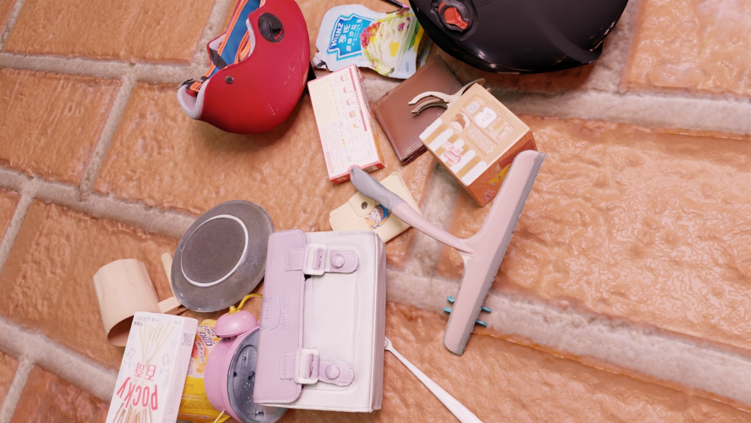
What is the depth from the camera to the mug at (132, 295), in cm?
80.7
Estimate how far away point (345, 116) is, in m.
0.743
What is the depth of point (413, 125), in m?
0.706
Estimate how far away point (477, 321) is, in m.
0.618
